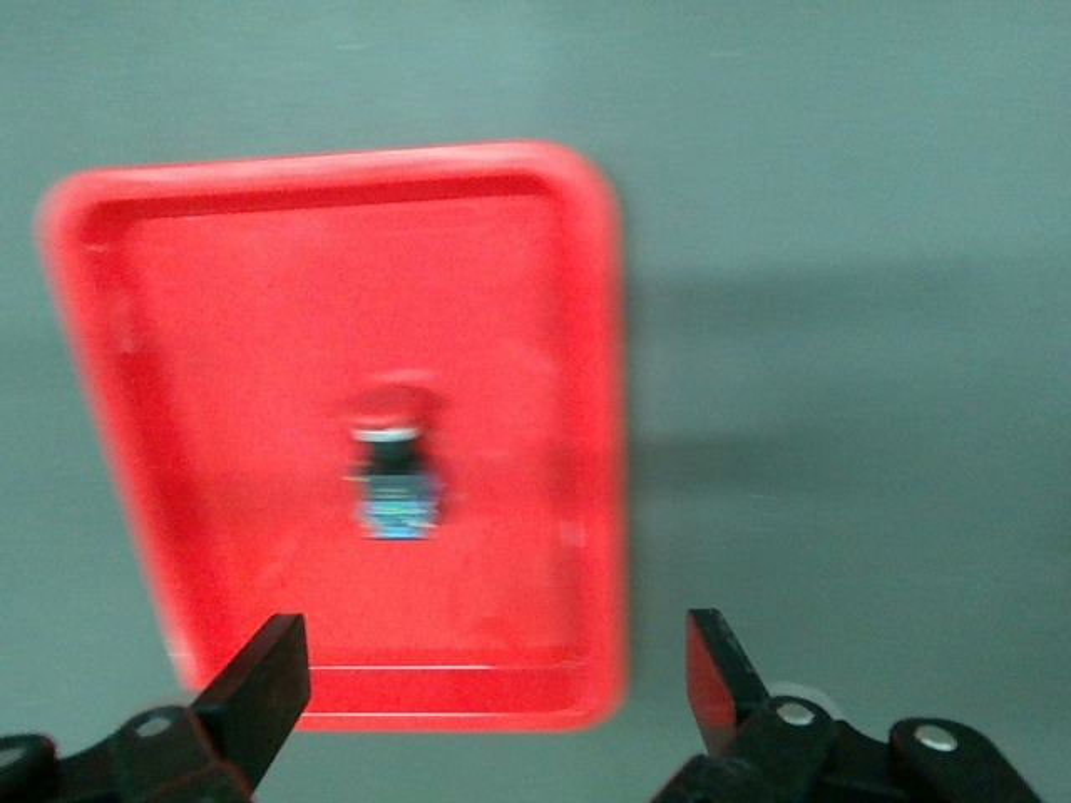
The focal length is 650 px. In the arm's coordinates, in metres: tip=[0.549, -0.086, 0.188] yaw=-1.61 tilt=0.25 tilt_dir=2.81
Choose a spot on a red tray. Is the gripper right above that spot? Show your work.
Red tray: at (240, 296)
Where the gripper would land: (546, 409)
Offset right in the picture ≈ -0.159 m
Offset up in the picture ≈ 0.063 m
Picture right, in the arm's axes = (cos(yaw), sin(yaw)) = (cos(-1.61), sin(-1.61)) = (-0.039, -0.999)
Picture up, in the arm's axes = (-sin(yaw), cos(yaw)) = (0.999, -0.039)
Move = offset right × picture right + offset up × picture up = -0.159 × (-0.039, -0.999) + 0.063 × (0.999, -0.039) = (0.069, 0.156) m
Target = tip + move = (0.549, -0.086) + (0.069, 0.156) = (0.618, 0.070) m
Length of the move = √(0.069² + 0.156²) = 0.171 m
Lined up (within 0.02 m)? 0.171 ≥ 0.02, so no
